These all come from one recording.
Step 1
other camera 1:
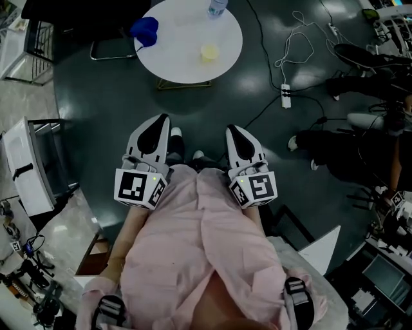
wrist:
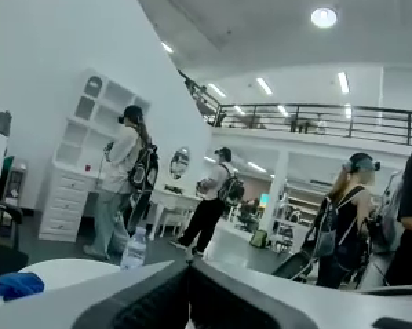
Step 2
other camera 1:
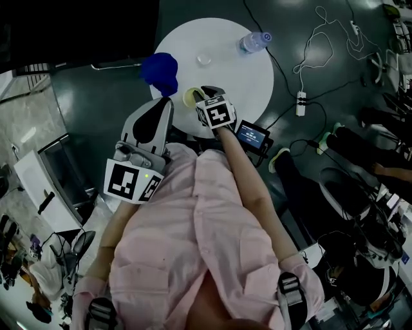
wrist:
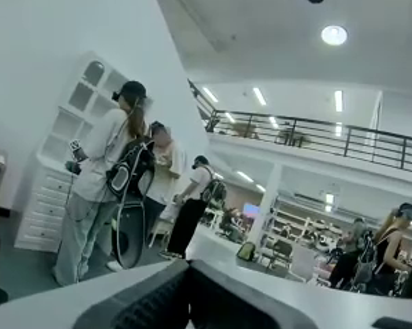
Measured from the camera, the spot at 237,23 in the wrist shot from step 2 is 5.30 meters away.
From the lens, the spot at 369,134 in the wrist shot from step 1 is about 4.31 meters away.
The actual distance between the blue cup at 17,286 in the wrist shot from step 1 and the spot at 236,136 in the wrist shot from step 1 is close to 5.34 meters.
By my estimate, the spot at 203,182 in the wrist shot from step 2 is 2.92 meters from the camera.
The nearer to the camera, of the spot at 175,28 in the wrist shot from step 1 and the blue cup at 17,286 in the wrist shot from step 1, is the blue cup at 17,286 in the wrist shot from step 1.
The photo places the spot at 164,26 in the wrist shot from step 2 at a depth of 2.47 meters.
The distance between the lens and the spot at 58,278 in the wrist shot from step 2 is 1.20 meters.
